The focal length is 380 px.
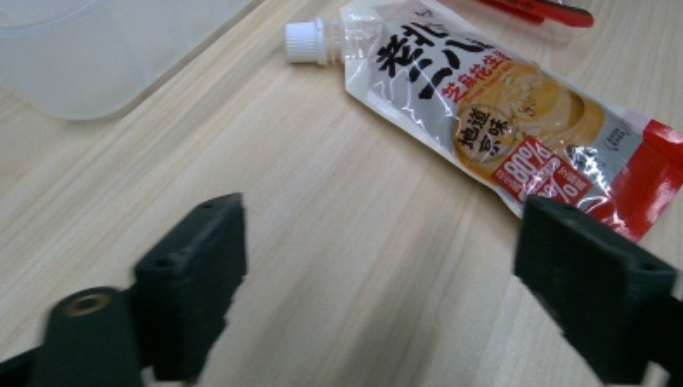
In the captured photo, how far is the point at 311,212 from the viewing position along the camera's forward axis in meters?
0.14

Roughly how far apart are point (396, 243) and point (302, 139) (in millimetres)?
60

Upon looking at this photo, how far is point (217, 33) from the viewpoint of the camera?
0.613ft

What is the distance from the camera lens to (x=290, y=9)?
0.668 ft

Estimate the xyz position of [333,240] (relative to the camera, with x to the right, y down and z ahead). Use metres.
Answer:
(-0.003, 0.017, 0.140)

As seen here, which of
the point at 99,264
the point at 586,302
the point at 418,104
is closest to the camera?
the point at 586,302

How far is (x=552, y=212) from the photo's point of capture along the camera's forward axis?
0.08 m

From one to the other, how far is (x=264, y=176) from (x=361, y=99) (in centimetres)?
5.6

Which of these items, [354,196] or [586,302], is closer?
[586,302]

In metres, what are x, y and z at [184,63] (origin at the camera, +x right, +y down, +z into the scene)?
(-0.073, -0.061, 0.176)

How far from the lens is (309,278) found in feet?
0.43

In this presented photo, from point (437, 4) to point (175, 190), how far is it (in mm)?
172

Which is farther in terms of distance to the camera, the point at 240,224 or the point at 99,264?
the point at 99,264

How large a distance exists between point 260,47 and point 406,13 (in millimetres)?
76

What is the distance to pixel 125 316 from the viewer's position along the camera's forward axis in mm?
59

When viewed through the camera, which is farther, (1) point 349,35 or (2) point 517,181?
(1) point 349,35

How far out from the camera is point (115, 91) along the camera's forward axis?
5.86 inches

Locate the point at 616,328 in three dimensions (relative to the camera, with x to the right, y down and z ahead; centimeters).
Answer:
(4.9, 2.4, 6.5)

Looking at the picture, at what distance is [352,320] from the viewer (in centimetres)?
12.6

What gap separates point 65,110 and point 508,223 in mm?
177

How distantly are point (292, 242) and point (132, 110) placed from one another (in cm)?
9.3

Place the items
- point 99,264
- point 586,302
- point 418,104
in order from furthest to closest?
point 418,104 > point 99,264 > point 586,302

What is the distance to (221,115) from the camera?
0.541ft
